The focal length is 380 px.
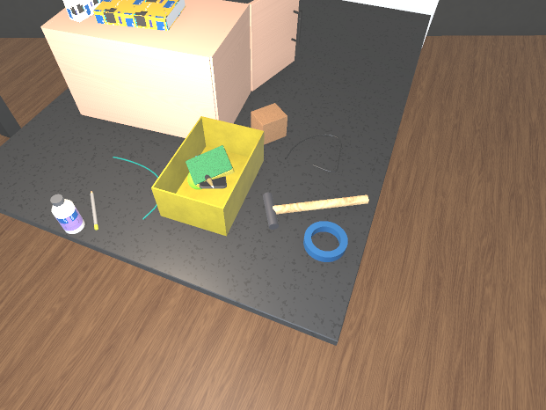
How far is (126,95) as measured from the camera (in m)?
1.186

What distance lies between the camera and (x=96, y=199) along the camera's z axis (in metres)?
1.090

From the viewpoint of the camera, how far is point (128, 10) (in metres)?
1.069

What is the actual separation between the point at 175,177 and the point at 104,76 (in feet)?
1.313

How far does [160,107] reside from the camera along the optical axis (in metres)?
1.184

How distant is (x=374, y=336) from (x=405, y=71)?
1.059m

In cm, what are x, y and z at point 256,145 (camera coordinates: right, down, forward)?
(-4.7, -16.4, 107.0)

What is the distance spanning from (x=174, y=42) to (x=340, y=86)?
0.660 meters

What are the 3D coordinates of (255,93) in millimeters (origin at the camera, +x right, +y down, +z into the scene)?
(-66, -406, 1412)

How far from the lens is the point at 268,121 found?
118.9cm

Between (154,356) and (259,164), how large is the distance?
91.9cm

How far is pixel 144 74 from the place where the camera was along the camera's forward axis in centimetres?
110.0

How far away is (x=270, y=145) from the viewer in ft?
4.085

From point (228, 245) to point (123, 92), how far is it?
1.963 ft

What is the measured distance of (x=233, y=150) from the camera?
47.40 inches

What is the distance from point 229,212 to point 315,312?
0.328 metres

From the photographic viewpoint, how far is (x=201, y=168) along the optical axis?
1032 mm

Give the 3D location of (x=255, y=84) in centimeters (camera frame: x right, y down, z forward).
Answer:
(-6.5, -44.0, 140.6)
